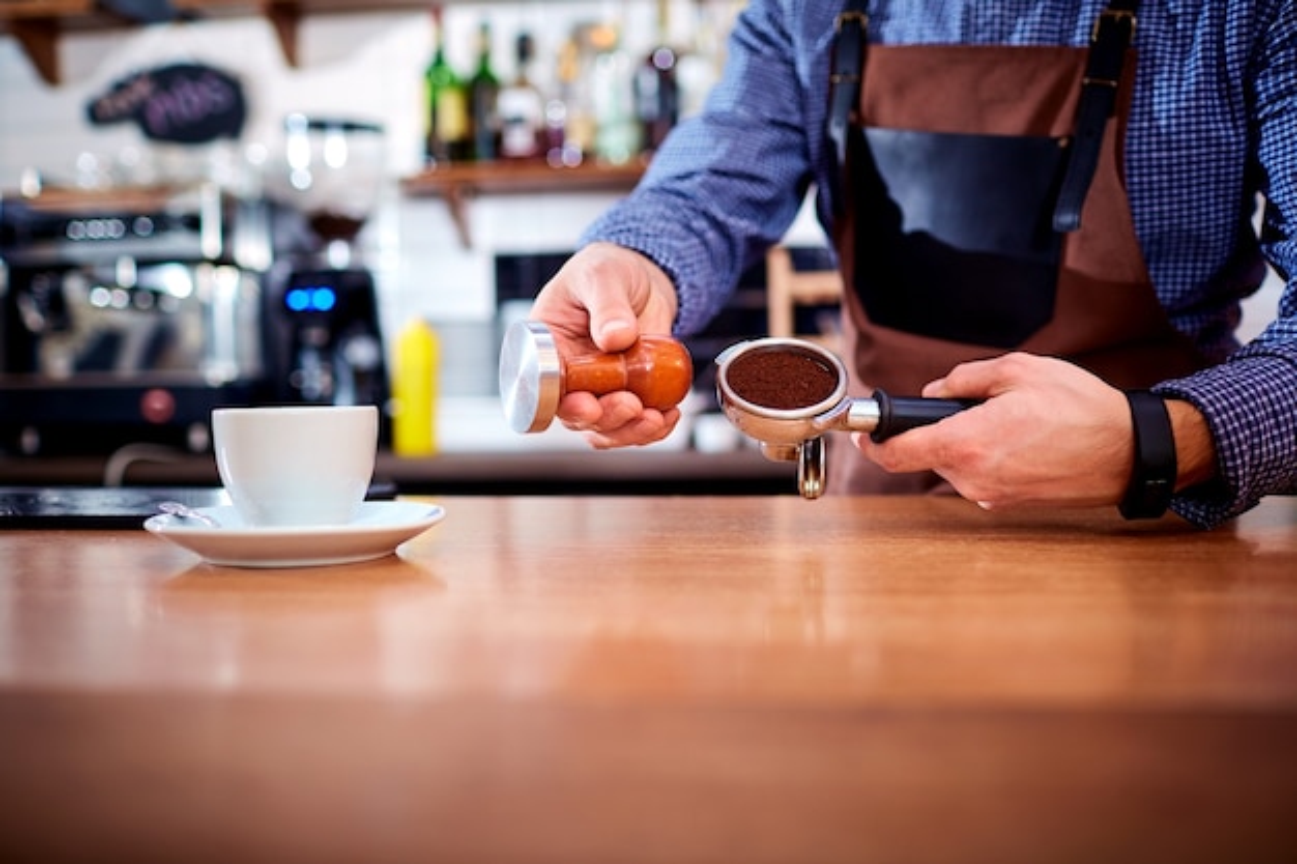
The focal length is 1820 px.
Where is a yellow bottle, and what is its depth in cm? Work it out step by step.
Pixel: (415, 390)
Opposite edges: (413, 454), (419, 320)
Apparent span = sqrt((419 - 413)^2 + (454 - 320)^2) = 134 px
True span ≈ 22.6 cm
Depth = focal length * true span / apparent span = 1820 * 22.6 / 134 = 307.0 cm
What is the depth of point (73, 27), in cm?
356.1
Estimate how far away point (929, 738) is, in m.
1.173
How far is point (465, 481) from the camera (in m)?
2.903
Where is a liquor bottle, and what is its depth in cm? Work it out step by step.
Pixel: (614, 98)
Opposite edges: (608, 25), (620, 164)
Apparent span = sqrt((620 - 608)^2 + (164 - 25)^2) = 140 px
True span ≈ 24.5 cm
Depth = focal length * true span / apparent span = 1820 * 24.5 / 140 = 318.5 cm
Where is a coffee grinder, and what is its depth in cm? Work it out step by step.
Pixel: (330, 264)
Opposite edges: (330, 119), (330, 400)
Apparent span = 400 - 119 = 281 px
True span ≈ 48.7 cm
Depth = focal length * true span / apparent span = 1820 * 48.7 / 281 = 315.4 cm
